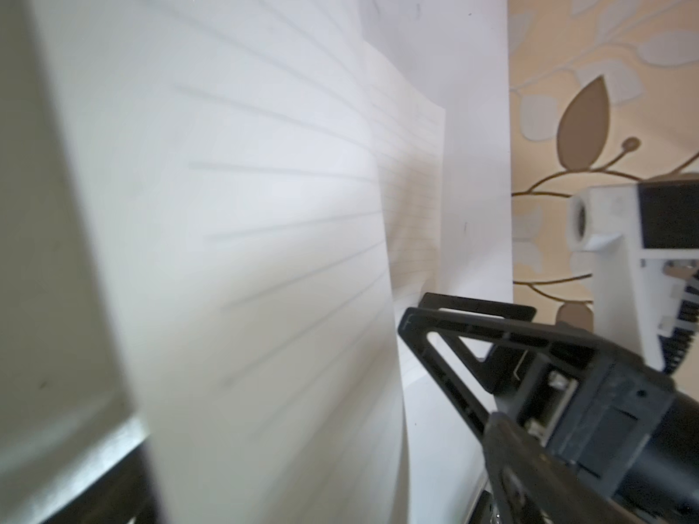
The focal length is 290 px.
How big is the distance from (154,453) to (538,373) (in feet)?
0.513

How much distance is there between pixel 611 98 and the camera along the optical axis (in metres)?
0.386

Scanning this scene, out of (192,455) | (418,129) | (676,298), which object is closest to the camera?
(192,455)

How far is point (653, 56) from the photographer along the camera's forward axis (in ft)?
1.164

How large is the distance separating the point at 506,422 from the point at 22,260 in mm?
144

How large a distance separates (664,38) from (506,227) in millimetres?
255

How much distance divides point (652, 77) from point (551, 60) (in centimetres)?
11.3

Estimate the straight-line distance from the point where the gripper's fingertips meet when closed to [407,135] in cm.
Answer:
18.2

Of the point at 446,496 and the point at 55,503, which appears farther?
the point at 446,496

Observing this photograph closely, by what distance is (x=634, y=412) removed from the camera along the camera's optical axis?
0.128 m

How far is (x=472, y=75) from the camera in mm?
295

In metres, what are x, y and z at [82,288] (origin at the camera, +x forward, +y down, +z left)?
(0.087, 0.008, 0.082)

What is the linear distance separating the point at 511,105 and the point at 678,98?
0.177 metres

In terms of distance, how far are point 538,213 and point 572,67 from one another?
187mm

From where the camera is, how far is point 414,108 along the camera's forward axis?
216 millimetres

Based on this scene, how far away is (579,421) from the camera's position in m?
0.131

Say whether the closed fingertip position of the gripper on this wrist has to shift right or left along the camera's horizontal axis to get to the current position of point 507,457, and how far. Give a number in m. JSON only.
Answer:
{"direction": "right", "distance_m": 0.047}

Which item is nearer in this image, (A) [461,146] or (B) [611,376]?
(B) [611,376]

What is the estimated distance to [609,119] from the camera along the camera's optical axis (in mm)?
392

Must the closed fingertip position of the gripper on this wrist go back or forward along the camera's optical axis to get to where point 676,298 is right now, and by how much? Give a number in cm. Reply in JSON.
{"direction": "forward", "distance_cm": 5.8}

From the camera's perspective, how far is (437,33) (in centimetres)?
23.9

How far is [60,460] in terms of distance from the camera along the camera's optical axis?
0.281 feet

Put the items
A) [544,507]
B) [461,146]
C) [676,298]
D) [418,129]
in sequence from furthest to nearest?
[461,146] > [418,129] > [676,298] > [544,507]

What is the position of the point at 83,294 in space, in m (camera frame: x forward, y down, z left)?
(0.088, 0.009, 0.082)

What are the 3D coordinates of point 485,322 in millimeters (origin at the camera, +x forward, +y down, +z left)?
(157, 30, -71)

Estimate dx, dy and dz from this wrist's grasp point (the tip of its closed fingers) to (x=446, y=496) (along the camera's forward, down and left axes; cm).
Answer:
(20.3, 17.2, -10.0)
